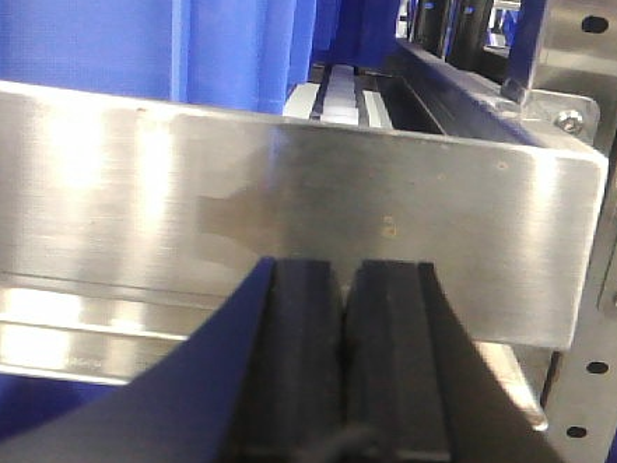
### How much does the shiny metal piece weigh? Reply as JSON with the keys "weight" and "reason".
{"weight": null, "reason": "The photo can't show how heavy the metal piece is."}

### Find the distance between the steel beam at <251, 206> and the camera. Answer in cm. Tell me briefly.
It's roughly 22.6 cm from the lens.

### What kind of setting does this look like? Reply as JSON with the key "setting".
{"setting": "a close view of a structure made of shiny metal parts, with blue material behind it"}

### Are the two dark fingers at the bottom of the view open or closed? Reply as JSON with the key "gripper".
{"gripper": "closed or nearly closed"}

